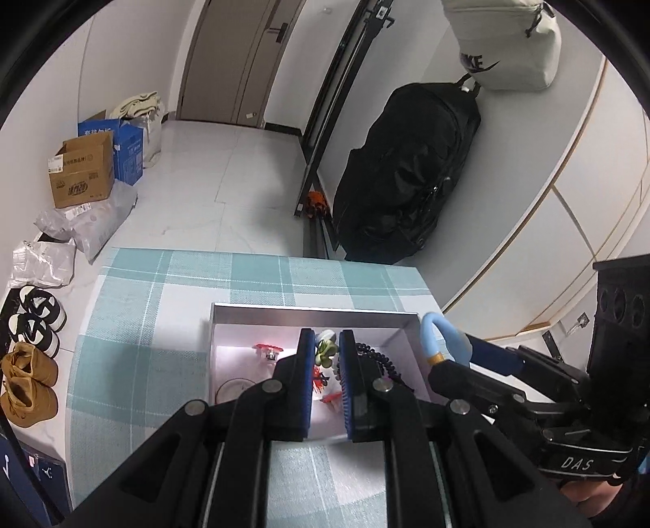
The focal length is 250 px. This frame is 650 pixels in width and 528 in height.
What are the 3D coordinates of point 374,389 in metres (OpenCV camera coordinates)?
(0.016, 0.037, 0.075)

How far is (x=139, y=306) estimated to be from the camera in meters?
0.19

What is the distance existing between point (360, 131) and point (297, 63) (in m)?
1.42

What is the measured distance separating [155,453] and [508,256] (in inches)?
21.83

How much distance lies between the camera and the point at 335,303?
287 mm

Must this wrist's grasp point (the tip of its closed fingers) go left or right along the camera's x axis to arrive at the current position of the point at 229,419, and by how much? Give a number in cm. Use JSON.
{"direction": "left", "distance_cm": 3.0}

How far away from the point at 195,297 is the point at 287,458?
0.563ft

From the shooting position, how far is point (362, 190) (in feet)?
1.68

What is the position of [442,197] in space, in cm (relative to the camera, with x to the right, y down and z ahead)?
(23.4, -15.8, 44.1)

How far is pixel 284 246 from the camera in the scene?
0.97 metres

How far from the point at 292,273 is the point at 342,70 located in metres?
1.82

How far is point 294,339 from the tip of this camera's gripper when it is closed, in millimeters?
85

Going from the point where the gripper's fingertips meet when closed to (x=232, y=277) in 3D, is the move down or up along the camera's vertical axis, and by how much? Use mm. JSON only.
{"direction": "up", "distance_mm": 35}

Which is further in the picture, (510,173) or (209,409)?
(510,173)

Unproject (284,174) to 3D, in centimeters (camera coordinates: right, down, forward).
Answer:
(-24.3, -62.6, 142.1)

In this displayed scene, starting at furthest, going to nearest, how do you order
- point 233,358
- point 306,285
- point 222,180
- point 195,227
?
point 222,180
point 195,227
point 306,285
point 233,358

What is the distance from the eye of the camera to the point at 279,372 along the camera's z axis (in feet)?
0.29

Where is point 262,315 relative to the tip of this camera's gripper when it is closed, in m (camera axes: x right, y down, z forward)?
(-0.045, -0.006, 0.047)

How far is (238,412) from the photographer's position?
6.3cm

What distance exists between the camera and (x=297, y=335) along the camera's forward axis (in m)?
0.21

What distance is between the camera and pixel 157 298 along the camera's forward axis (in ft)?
0.68

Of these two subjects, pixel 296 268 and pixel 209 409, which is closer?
pixel 209 409

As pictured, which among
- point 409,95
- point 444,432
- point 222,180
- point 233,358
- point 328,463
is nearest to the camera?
point 444,432

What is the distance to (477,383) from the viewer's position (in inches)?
3.70

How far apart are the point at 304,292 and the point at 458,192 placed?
40.0 centimetres

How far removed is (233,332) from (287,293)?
98 millimetres

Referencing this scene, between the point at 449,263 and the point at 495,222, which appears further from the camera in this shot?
the point at 449,263
